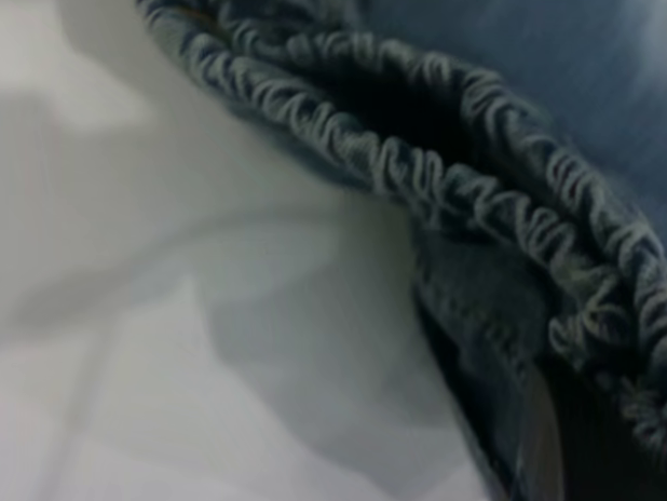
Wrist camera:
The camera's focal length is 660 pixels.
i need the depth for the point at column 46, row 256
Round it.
Estimated at 20 cm.
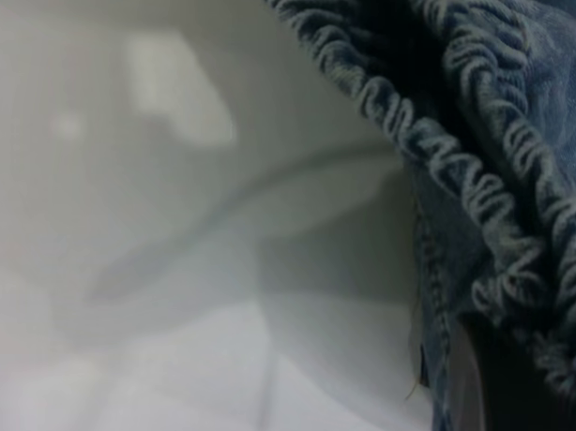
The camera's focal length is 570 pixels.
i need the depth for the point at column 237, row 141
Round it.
Estimated at 19 cm.
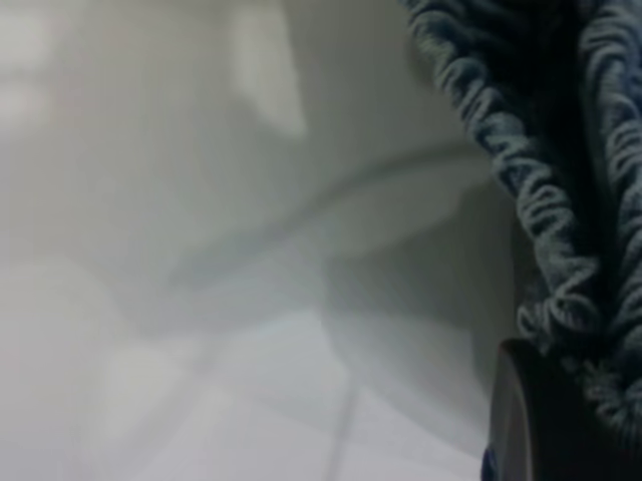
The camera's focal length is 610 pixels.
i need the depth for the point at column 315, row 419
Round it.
Estimated at 21 cm.
